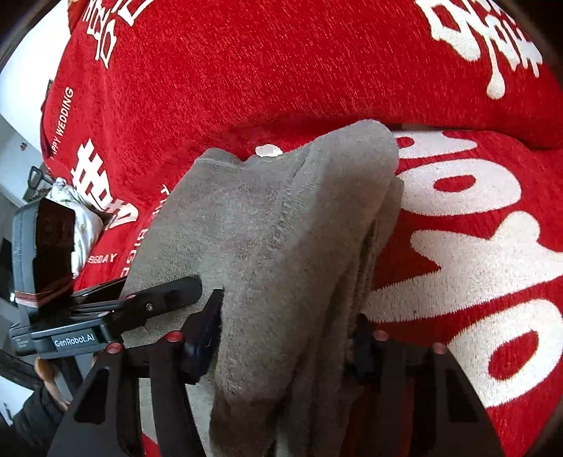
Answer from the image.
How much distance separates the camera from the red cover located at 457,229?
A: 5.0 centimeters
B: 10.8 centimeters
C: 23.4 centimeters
B
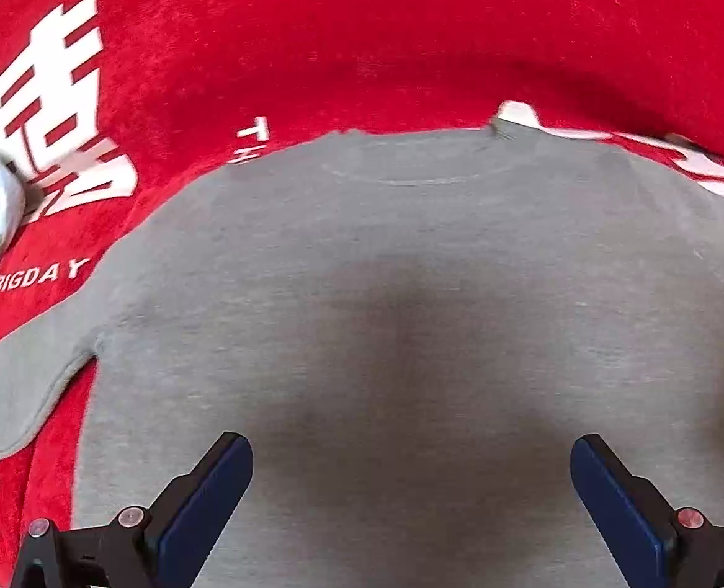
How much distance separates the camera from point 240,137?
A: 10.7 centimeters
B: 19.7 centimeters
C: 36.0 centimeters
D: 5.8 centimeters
C
